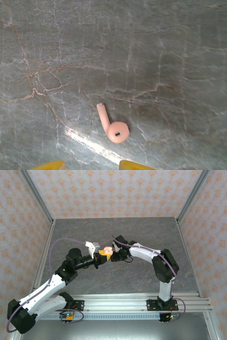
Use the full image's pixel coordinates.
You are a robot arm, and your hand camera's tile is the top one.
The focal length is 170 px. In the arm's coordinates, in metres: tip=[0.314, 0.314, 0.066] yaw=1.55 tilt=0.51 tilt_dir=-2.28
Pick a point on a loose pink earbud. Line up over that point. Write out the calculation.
Loose pink earbud: pixel (113, 127)
Where the gripper would land: (111, 144)
Error right in the picture ≈ 0.002 m
Error up in the picture ≈ 0.013 m
Picture right, in the arm's axes = (cos(yaw), sin(yaw)) = (cos(1.55), sin(1.55)) = (0.021, 1.000)
Picture up, in the arm's axes = (-sin(yaw), cos(yaw)) = (-1.000, 0.021)
Move = error right · picture right + error up · picture up = 0.002 · (0.021, 1.000) + 0.013 · (-1.000, 0.021) = (-0.013, 0.002) m
Target = tip + move = (0.314, 0.314) + (-0.013, 0.002) = (0.301, 0.316) m
Distance to move = √((-0.013)² + 0.002²) = 0.013 m
Lined up to begin with (within 0.02 m)? 0.013 < 0.02, so yes
